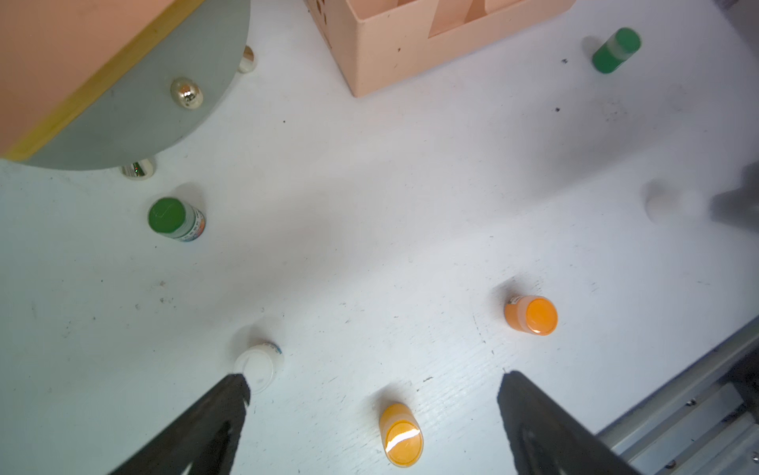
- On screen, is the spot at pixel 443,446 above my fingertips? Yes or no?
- No.
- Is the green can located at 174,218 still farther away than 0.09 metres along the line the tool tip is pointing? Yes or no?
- Yes
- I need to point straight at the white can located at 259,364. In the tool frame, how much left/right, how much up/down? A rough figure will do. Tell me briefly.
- Go 0.10 metres left and 0.10 metres down.
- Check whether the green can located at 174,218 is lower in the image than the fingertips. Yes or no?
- No.
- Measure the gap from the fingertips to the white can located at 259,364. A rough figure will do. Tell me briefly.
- Looks like 0.17 metres.
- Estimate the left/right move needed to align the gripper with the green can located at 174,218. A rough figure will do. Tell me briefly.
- Around 0.17 metres left.
